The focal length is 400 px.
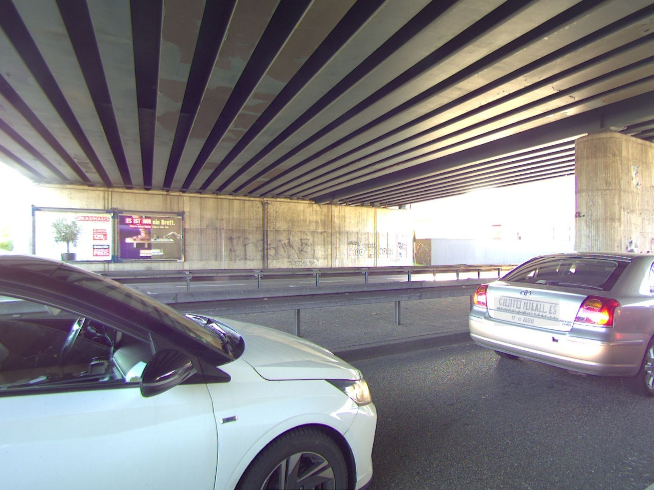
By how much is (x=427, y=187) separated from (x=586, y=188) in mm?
14291

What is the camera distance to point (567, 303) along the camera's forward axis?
418cm

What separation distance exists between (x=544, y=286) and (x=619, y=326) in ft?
2.42

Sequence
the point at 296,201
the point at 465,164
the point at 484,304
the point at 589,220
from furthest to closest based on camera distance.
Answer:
1. the point at 296,201
2. the point at 465,164
3. the point at 589,220
4. the point at 484,304

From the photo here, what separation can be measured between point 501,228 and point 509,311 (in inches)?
2781

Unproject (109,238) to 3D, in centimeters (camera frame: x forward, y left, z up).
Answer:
(2229, 1232, 38)

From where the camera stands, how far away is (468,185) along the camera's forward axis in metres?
26.3

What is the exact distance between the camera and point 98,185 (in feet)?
72.9

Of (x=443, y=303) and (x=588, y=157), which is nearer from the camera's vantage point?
(x=443, y=303)

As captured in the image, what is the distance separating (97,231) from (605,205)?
23.2 meters

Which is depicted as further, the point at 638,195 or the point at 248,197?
the point at 248,197

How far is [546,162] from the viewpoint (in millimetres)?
19217

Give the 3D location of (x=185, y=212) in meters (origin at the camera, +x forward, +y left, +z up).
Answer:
(24.63, 8.81, 1.92)

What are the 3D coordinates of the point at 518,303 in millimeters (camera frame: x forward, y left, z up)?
(4522, -2108, -621)

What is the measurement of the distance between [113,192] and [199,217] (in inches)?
196

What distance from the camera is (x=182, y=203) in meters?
24.6

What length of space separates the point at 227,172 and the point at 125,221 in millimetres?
7275

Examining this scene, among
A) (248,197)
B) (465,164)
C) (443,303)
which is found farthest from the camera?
(248,197)

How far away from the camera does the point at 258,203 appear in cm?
2720

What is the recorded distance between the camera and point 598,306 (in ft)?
13.3

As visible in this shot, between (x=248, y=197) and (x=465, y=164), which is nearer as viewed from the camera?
(x=465, y=164)

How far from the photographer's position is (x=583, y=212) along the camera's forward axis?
12743 millimetres

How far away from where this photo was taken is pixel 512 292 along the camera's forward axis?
4.66 m
